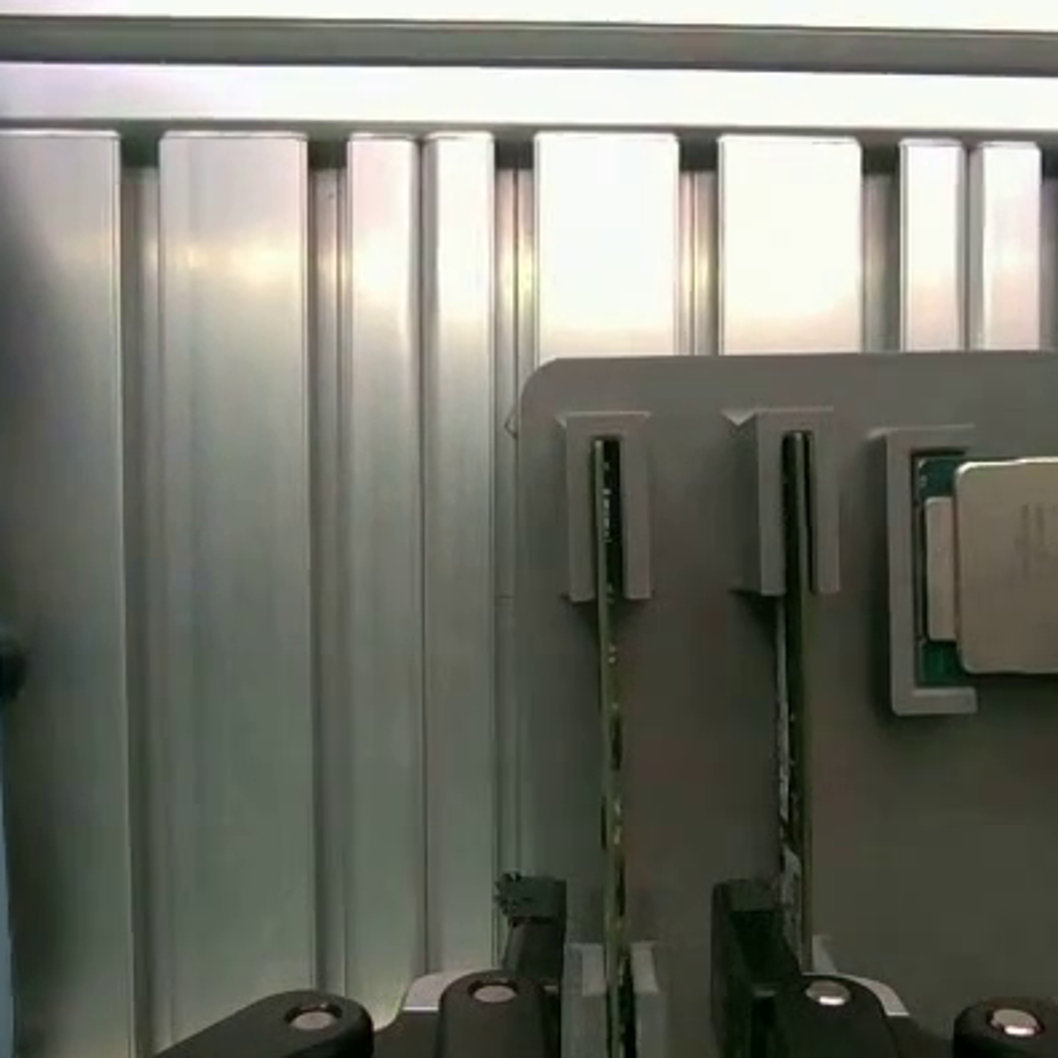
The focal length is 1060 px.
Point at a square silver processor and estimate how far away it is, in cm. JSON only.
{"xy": [1043, 559], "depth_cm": 21.0}
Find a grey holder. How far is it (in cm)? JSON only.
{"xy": [997, 834], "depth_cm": 22.5}
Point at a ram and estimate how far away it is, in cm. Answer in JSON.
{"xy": [610, 733], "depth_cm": 20.2}
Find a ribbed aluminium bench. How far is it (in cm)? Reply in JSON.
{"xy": [249, 594], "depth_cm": 22.7}
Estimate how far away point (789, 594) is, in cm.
20.2
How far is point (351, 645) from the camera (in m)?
0.229
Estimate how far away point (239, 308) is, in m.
0.225
